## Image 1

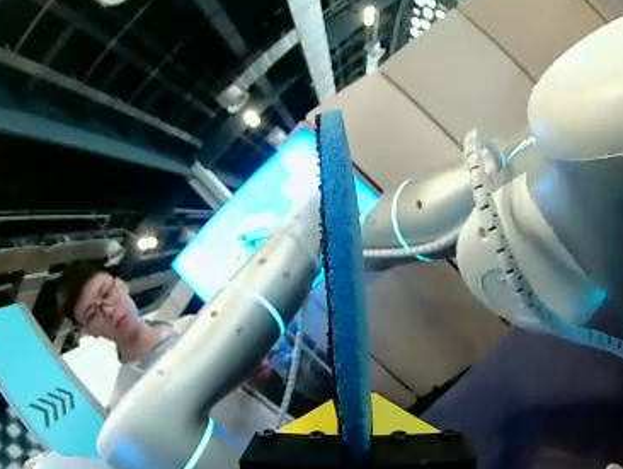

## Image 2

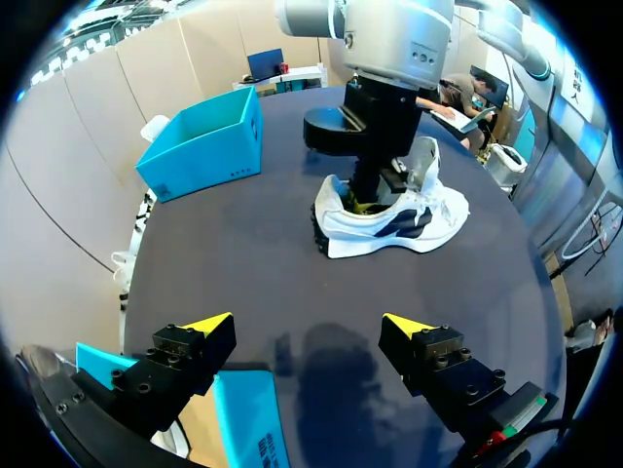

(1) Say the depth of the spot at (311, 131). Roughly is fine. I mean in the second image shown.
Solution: Judging by eye, the spot at (311, 131) is 0.2 m from the camera.
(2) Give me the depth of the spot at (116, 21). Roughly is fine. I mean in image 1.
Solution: The range from the camera to the spot at (116, 21) is 3.5 m.
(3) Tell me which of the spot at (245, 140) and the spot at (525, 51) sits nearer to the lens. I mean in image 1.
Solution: Of the spot at (245, 140) and the spot at (525, 51), the shallower in depth is the spot at (525, 51).
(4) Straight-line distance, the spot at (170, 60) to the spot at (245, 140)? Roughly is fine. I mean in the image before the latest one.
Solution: The straight-line distance between the spot at (170, 60) and the spot at (245, 140) is 2.6 m.
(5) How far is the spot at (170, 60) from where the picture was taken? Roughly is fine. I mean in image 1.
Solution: The picture puts the spot at (170, 60) at a depth of 4.7 m.
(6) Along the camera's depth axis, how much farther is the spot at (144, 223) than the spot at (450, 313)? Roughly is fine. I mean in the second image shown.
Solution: Relative to the camera, the spot at (144, 223) is deeper than the spot at (450, 313) by 1.3 m.
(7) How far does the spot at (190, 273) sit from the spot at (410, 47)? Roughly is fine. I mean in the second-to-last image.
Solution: Going straight from the spot at (410, 47) to the spot at (190, 273) covers 2.0 m.
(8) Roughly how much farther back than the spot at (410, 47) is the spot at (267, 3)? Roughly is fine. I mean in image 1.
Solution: The additional distance from the camera to the spot at (267, 3), beyond the spot at (410, 47), is 2.7 m.
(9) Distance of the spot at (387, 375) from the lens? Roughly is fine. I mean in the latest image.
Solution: The picture puts the spot at (387, 375) at a depth of 0.2 m.
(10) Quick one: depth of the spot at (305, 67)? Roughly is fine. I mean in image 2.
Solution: The spot at (305, 67) lies at roughly 1.5 m from the camera.
